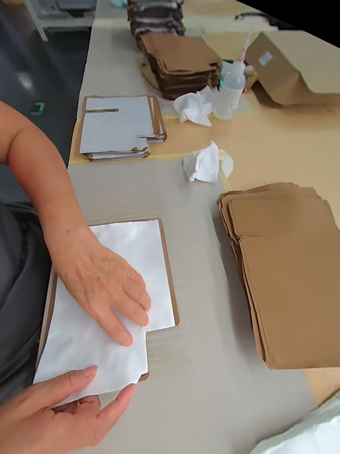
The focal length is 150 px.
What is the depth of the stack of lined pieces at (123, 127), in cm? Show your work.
Edges: (81, 133), (166, 133)
True size ≈ 23.8 cm
Size in pixels = 166 − 81 = 85 px
Depth = focal length × true size / size in pixels = 150 × 23.8 / 85 = 42.0 cm
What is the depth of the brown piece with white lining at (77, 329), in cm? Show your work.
Edges: (103, 224), (103, 394)
True size ≈ 27.1 cm
Size in pixels = 394 − 224 = 170 px
Depth = focal length × true size / size in pixels = 150 × 27.1 / 170 = 23.9 cm
